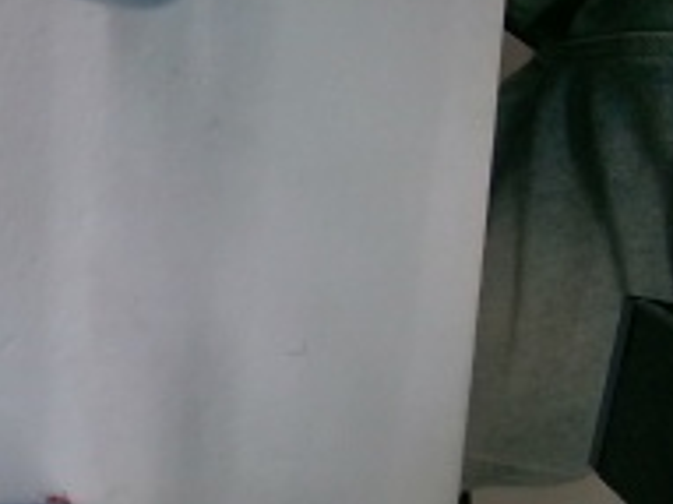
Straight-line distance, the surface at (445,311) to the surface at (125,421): 12 cm.
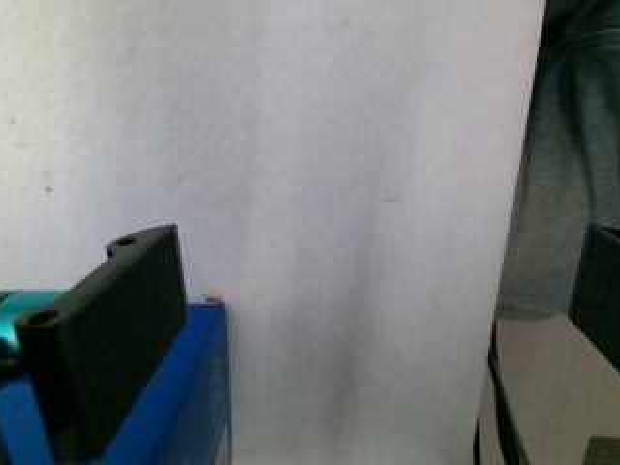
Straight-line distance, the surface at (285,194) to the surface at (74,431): 15 cm.
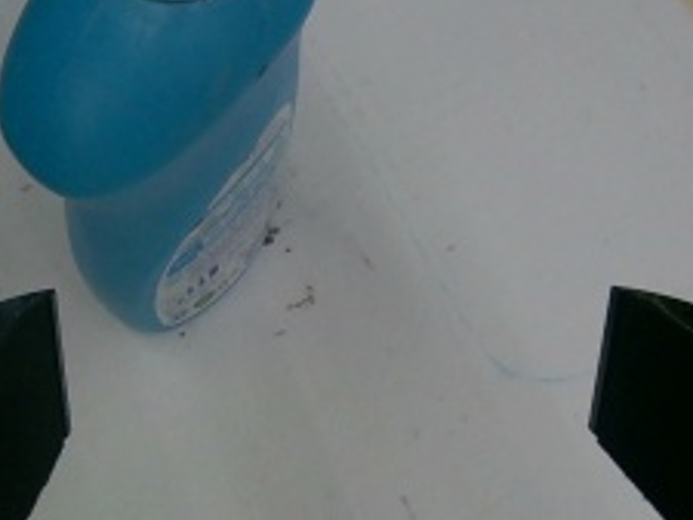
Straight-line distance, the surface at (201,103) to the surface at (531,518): 22 cm.
